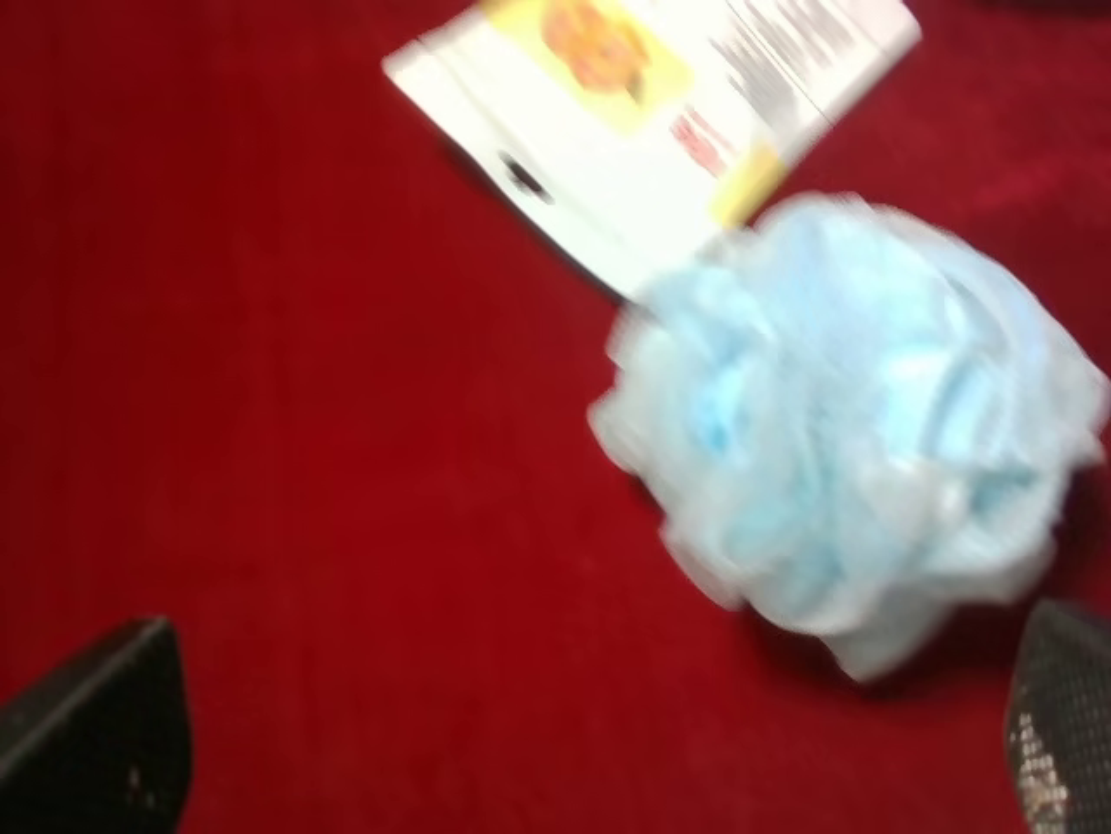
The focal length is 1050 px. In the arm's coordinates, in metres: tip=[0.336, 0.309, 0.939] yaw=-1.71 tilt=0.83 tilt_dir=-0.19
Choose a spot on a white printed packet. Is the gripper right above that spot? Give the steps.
White printed packet: at (660, 105)
Where the gripper would land: (534, 818)
Offset right in the image ≈ 0.050 m
Offset up in the image ≈ 0.269 m
Image right, in the arm's axes = (cos(yaw), sin(yaw)) = (cos(-1.71), sin(-1.71)) = (-0.139, -0.990)
Image up, in the arm's axes = (-sin(yaw), cos(yaw)) = (0.990, -0.139)
Move = offset right · image right + offset up · image up = 0.050 · (-0.139, -0.990) + 0.269 · (0.990, -0.139) = (0.259, -0.087) m
New position = tip + move = (0.336, 0.309) + (0.259, -0.087) = (0.595, 0.222) m
Distance to move = √(0.259² + (-0.087)²) = 0.273 m
Lined up (within 0.02 m)? 0.273 ≥ 0.02, so no
